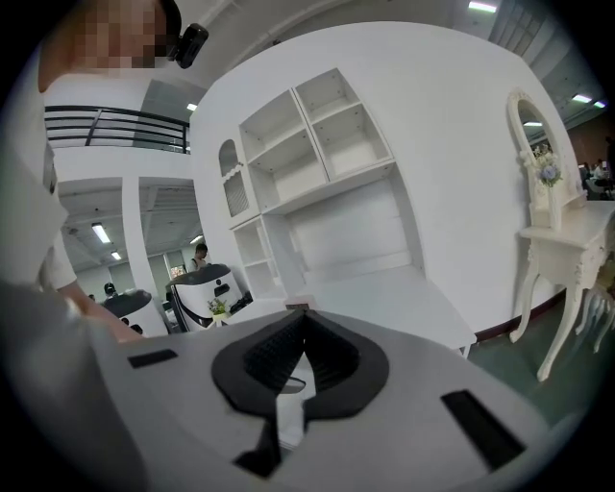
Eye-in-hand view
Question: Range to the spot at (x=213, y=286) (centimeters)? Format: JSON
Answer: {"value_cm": 108}

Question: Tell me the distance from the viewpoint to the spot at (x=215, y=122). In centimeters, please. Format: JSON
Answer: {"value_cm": 128}

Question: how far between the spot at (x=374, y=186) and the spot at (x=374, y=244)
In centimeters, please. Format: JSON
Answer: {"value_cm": 33}

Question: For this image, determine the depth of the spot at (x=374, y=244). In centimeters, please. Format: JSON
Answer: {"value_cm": 80}

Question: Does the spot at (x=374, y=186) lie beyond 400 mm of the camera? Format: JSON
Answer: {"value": true}

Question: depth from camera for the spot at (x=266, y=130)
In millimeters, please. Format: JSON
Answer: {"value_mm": 870}

